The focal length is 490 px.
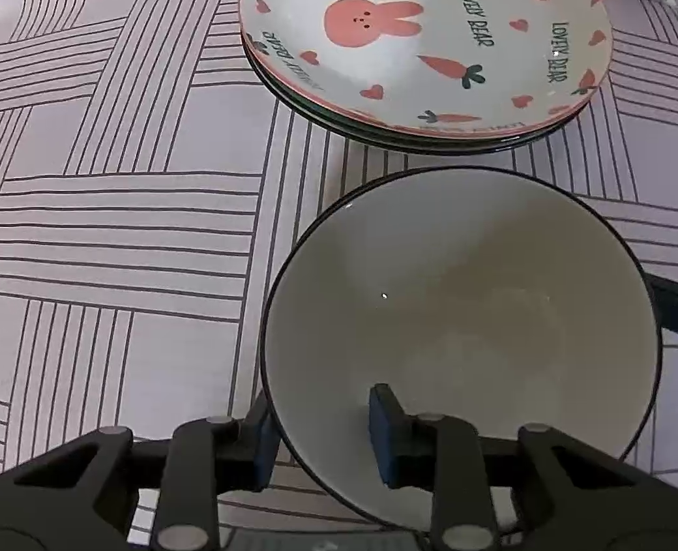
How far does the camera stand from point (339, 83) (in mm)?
230

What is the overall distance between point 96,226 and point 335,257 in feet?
0.499

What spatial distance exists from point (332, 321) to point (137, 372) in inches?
4.40

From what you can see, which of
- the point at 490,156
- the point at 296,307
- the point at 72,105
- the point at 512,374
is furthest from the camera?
the point at 72,105

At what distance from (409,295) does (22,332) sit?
20.1 cm

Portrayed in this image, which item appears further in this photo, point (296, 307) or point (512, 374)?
point (512, 374)

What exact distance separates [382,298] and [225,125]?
0.145 meters

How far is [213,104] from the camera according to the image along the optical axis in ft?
0.858

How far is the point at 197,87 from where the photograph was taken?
0.267 metres

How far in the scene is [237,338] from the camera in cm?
21.6

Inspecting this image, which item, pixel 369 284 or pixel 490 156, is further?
pixel 490 156

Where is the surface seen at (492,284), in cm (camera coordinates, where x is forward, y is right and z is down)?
(17.5, 5.6, 0.3)

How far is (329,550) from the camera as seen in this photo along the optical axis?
0.060 m

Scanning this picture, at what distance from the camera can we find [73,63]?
28.7 centimetres

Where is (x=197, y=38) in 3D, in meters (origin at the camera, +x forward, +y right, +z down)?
(0.282, -0.088, -0.152)

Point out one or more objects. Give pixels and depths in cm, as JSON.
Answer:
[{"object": "bowl", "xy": [459, 324], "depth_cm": 17.6}]

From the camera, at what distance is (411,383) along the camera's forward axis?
0.168 m

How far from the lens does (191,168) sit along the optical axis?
0.813 ft
